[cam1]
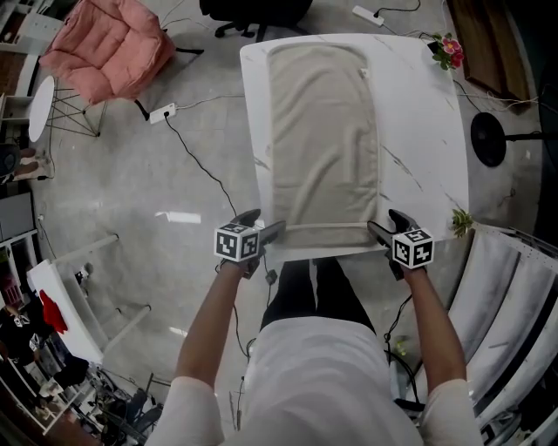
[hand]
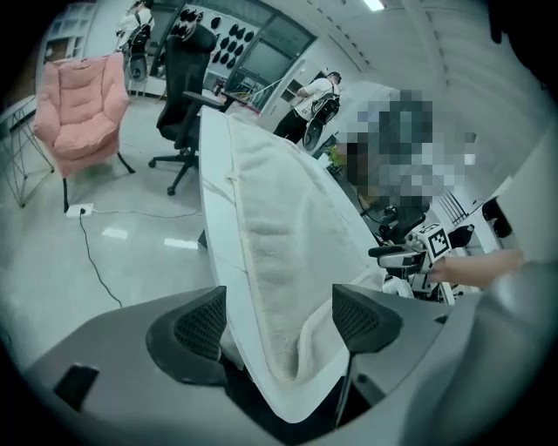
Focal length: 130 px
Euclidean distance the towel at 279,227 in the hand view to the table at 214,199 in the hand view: 100 millimetres.
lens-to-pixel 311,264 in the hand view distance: 190 millimetres.
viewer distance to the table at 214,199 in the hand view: 159 millimetres.
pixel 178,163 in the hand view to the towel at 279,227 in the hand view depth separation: 817 millimetres.
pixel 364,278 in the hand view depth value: 269 millimetres.
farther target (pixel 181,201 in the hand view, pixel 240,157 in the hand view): Pixel 181,201 in the hand view.
